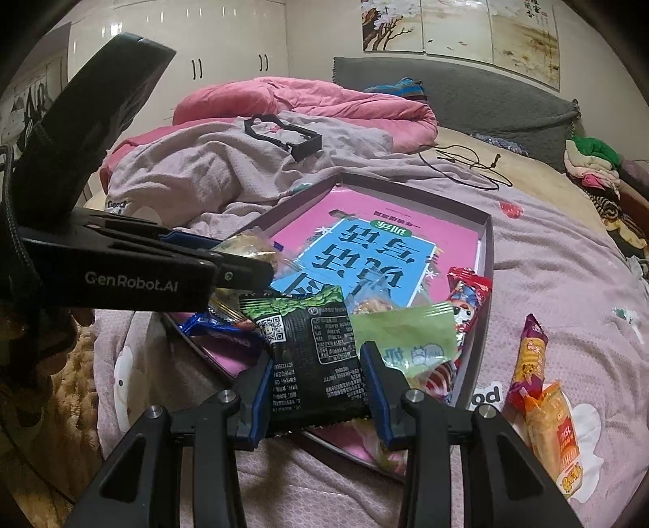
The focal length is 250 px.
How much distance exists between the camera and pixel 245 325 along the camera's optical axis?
151 millimetres

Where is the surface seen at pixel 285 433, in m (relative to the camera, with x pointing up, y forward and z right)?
(-0.063, 0.091, -0.015)

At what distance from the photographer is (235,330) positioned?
0.150 m

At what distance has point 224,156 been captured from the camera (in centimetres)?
33.0

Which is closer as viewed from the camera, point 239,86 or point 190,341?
point 190,341

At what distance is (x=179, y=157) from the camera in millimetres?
302

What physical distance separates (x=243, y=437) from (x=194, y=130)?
0.442 m

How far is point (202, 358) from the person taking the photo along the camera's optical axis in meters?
0.155

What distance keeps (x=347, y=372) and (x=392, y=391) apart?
0.084ft

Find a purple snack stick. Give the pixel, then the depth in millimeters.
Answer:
[527,361], 125 millimeters

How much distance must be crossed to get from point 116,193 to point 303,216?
28.0cm

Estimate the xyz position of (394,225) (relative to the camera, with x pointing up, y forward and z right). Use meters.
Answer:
(0.069, 0.282, 0.086)

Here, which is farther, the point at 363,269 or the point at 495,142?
the point at 495,142

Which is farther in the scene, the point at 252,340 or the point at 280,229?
the point at 280,229

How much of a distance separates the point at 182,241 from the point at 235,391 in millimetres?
114

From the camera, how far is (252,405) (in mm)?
72

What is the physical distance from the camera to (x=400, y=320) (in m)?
0.134

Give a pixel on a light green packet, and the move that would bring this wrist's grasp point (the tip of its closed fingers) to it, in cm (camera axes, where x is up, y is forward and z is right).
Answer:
(405, 337), offset (0.6, 0.3, 4.6)

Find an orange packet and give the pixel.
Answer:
[556,430]

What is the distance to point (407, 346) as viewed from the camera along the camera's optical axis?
0.429 feet

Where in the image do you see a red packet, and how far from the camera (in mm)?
(466,300), 147 mm
